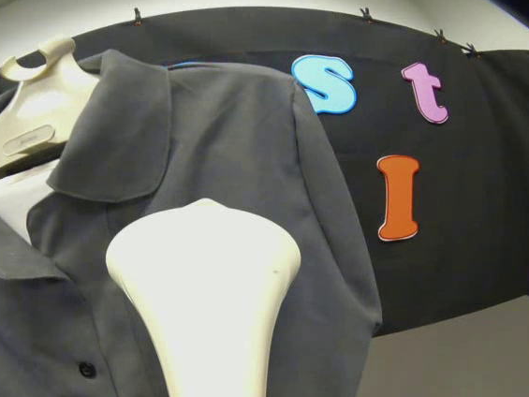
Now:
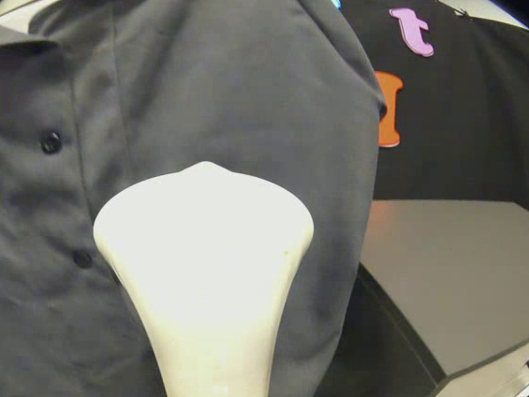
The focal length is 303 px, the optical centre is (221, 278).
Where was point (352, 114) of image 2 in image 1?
[351, 338]
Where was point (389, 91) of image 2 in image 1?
[405, 176]
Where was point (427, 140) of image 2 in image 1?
[443, 225]
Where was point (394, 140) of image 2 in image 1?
[410, 232]
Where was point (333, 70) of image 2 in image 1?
[339, 295]
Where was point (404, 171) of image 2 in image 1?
[424, 259]
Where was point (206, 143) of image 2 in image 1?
hidden
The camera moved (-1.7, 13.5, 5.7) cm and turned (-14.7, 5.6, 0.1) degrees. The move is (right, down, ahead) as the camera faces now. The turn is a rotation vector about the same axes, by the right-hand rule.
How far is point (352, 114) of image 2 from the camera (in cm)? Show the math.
Match in image 1: (351, 338)
Lens distortion: too large to triangulate
Depth ≈ 17.5 cm
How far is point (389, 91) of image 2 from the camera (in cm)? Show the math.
Match in image 1: (405, 176)
Lens distortion: too large to triangulate
Depth ≈ 73.0 cm
